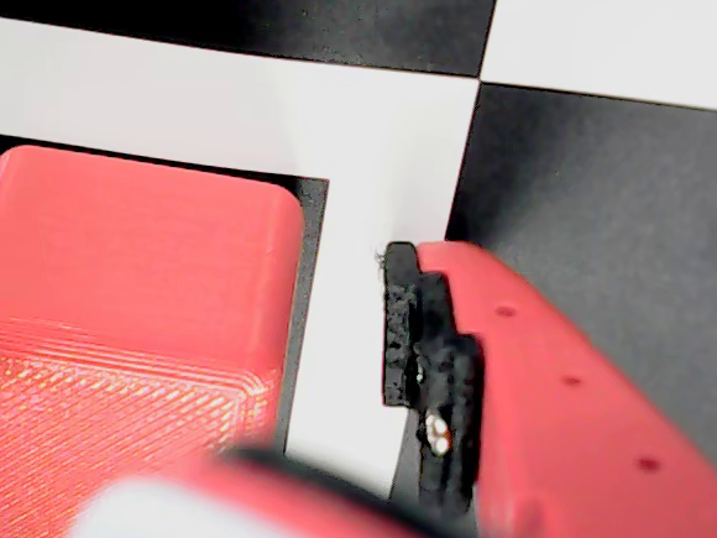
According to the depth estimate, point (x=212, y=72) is 73mm from the camera.
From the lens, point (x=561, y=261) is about 80mm away.
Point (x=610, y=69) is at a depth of 72mm.
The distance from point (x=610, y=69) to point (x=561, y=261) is 19mm.
